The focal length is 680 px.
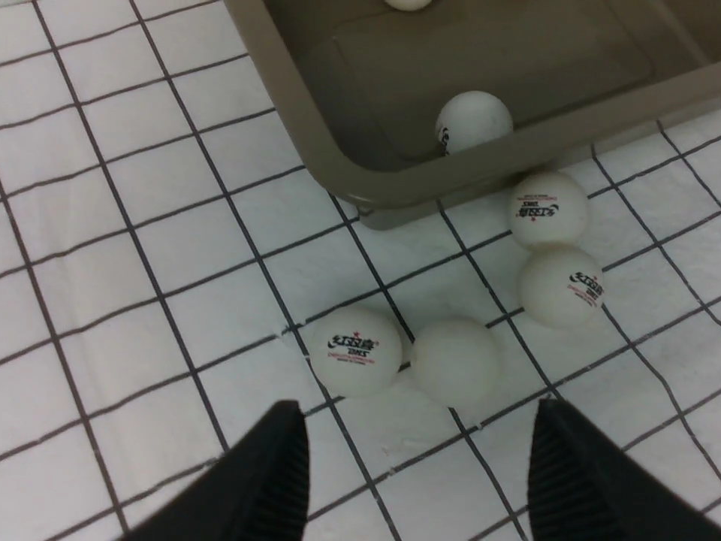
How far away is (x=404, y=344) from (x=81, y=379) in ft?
0.461

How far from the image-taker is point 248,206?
34.2 centimetres

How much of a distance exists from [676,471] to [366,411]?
5.57 inches

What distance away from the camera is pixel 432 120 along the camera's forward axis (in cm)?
37.1

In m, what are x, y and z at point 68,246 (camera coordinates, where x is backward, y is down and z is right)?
(-0.326, -0.011, -0.135)

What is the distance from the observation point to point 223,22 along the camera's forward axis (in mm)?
393

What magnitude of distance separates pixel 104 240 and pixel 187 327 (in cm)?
6.0

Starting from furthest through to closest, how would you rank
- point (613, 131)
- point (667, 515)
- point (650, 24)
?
point (650, 24) → point (613, 131) → point (667, 515)

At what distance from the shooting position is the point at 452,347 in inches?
10.90

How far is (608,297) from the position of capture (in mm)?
332

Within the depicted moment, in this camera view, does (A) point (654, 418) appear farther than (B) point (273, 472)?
Yes

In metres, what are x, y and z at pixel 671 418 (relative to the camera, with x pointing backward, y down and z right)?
(-0.306, 0.069, 0.144)

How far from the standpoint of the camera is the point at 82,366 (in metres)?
0.302

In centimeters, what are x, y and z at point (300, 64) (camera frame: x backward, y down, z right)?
(-38.1, -11.4, -3.3)

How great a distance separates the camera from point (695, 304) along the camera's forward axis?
1.092 ft

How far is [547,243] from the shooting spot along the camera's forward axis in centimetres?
31.7

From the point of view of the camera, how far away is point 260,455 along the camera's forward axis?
0.310 feet

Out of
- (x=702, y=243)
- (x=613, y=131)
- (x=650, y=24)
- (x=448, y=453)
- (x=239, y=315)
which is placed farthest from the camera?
(x=650, y=24)

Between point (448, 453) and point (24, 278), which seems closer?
point (448, 453)

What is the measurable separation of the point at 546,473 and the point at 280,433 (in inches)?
1.65

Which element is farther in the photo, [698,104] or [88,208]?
[88,208]

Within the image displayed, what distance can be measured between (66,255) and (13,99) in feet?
0.318

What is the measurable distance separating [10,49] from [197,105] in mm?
103
